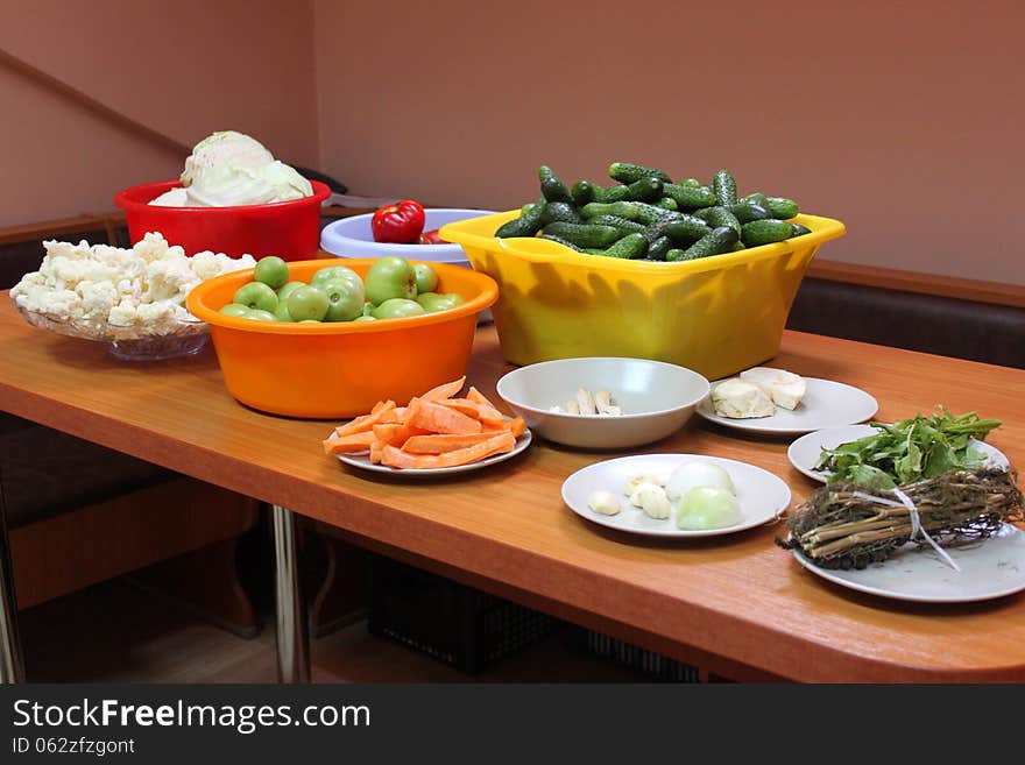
Prompt: Measured from the camera, is the plate with herbs at (898, 451) farther than the spot at (283, 377)? True or false?
Response: false

Prompt: Which would the camera see as farther away: the white plate at (635, 519) or the pile of cucumbers at (654, 215)?
Response: pile of cucumbers

Prompt: Work out whether the red plastic bowl at (228, 222) or the orange plastic bowl at (340, 347) is the more distant one.
Response: red plastic bowl

Prompt: Let me know the depth of the spot at (651, 394). [meters]
Response: 2.01

